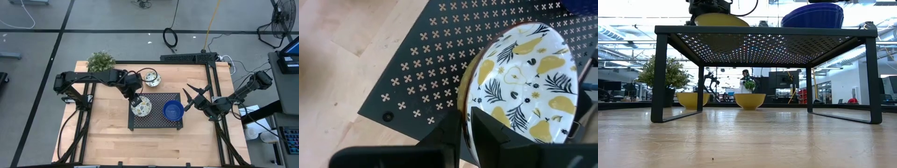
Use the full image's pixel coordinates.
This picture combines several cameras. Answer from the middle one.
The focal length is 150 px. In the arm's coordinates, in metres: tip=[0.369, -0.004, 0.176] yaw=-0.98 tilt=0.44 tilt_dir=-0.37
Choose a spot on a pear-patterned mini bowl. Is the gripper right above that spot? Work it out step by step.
Pear-patterned mini bowl: at (523, 88)
Going straight down, the gripper lands at: (443, 100)
Gap right in the picture ~ 0.076 m
Gap up in the picture ~ 0.011 m
Picture right, in the arm's axes = (cos(yaw), sin(yaw)) = (cos(-0.98), sin(-0.98)) = (0.557, -0.830)
Picture up, in the arm's axes = (-sin(yaw), cos(yaw)) = (0.830, 0.557)
Move = gap right * picture right + gap up * picture up = 0.076 * (0.557, -0.830) + 0.011 * (0.830, 0.557) = (0.051, -0.057) m
Goal = tip + move = (0.369, -0.004) + (0.051, -0.057) = (0.420, -0.061) m
Distance to move = sqrt(0.051**2 + (-0.057)**2) = 0.076 m
Lined up (within 0.02 m)? 0.076 >= 0.02, so no
